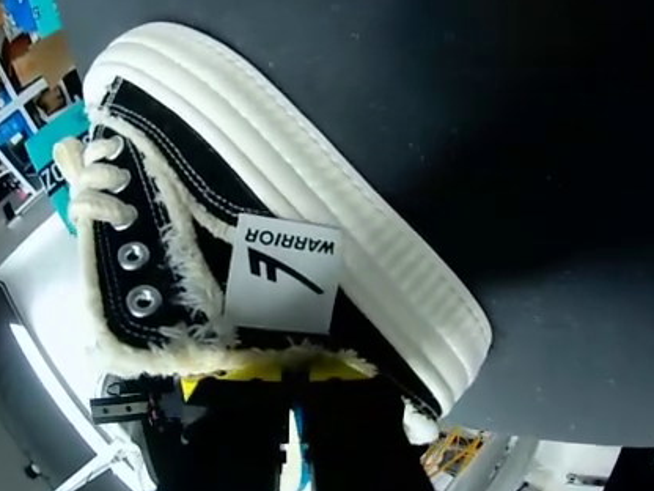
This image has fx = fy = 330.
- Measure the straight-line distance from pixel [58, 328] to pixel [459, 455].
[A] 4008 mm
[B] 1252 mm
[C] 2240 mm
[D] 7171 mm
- A
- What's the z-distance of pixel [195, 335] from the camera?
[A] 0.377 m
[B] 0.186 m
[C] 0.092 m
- C
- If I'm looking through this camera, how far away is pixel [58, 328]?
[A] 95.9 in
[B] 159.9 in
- A
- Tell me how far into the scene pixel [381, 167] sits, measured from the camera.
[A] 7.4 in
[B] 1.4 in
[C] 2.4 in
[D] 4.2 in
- D
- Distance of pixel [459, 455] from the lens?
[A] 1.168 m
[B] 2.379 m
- B
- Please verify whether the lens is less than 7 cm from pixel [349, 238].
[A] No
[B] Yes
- A
